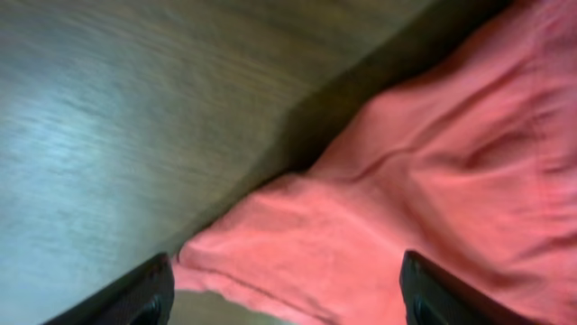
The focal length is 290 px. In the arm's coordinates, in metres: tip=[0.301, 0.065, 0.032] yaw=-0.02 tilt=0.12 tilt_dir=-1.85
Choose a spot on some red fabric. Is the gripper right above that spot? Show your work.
Red fabric: at (442, 180)
Going straight down, the gripper lands at: (290, 193)
Gap right in the picture ≈ 0.065 m
Gap up in the picture ≈ 0.008 m
Picture right, in the arm's axes = (cos(yaw), sin(yaw)) = (cos(-0.02), sin(-0.02)) = (1.000, -0.020)
Picture up, in the arm's axes = (-sin(yaw), cos(yaw)) = (0.020, 1.000)
Move = gap right × picture right + gap up × picture up = 0.065 × (1.000, -0.020) + 0.008 × (0.020, 1.000) = (0.065, 0.007) m
New position = tip + move = (0.301, 0.065) + (0.065, 0.007) = (0.366, 0.072) m
Length of the move = √(0.065² + 0.007²) = 0.065 m
Lined up (within 0.02 m)? 0.065 ≥ 0.02, so no
